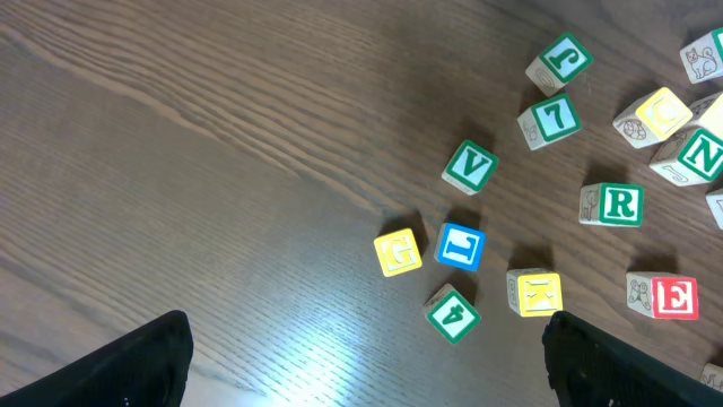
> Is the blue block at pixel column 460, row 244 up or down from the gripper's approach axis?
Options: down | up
down
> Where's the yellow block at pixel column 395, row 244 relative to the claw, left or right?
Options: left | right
right
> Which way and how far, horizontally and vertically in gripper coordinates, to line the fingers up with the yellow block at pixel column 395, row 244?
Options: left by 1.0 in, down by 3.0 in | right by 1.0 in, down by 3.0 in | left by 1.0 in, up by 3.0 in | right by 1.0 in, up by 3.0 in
right by 1.0 in, down by 3.0 in
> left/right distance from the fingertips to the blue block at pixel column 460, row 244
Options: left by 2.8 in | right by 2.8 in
right by 2.8 in
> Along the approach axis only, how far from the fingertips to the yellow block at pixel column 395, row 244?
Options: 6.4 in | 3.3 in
6.4 in
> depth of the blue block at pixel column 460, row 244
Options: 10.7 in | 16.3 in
10.7 in
